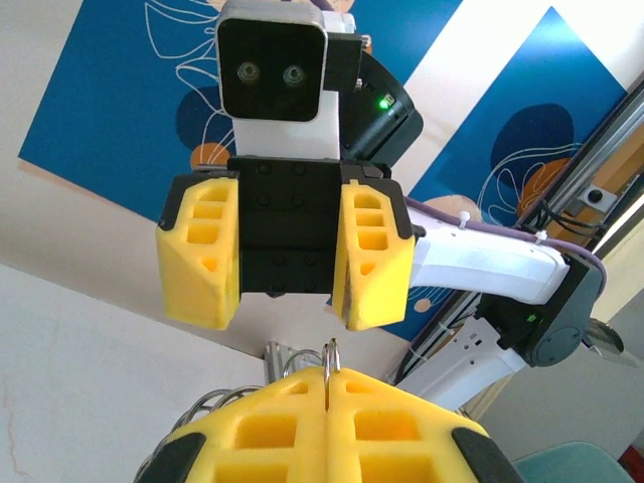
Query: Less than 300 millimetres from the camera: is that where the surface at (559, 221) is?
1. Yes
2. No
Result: 2
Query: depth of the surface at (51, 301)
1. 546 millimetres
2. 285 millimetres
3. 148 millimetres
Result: 1
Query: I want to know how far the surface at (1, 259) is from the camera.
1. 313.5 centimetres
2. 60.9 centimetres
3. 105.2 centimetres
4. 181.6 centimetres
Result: 2
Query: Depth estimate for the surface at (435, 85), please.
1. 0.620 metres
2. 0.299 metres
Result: 1
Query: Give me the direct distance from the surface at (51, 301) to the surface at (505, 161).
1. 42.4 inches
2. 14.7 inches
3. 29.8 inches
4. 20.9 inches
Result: 3
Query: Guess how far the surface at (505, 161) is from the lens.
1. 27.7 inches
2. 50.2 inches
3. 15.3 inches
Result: 1
